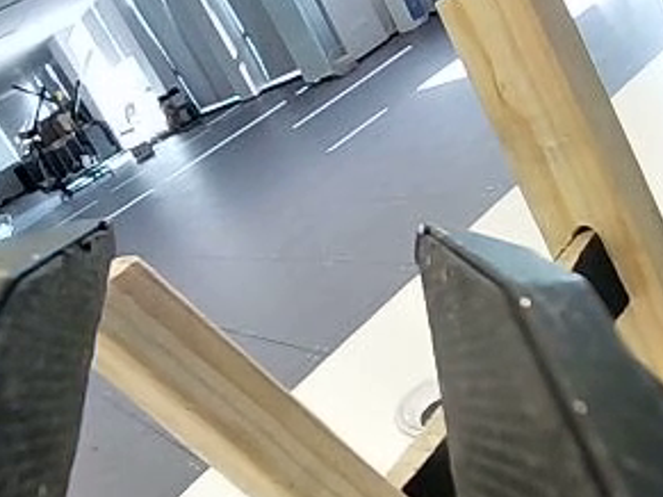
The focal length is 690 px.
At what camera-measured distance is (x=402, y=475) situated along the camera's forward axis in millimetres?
183

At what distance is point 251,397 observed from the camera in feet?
0.496

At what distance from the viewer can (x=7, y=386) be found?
0.224 ft

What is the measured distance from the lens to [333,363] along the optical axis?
55.2 cm

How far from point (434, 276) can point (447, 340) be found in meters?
0.010

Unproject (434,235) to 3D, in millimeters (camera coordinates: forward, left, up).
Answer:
(98, -14, 2)

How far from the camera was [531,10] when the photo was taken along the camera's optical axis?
8.65 inches

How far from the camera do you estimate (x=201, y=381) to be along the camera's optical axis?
5.73 inches

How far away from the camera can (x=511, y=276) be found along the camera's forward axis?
76 mm

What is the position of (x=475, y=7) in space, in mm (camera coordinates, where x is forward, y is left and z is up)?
(230, -48, 80)

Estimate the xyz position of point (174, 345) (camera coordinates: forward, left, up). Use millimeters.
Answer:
(142, 33, -20)

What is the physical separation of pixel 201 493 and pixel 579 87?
14.93 inches

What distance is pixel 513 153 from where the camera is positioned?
24.7 cm

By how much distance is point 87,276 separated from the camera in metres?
0.092
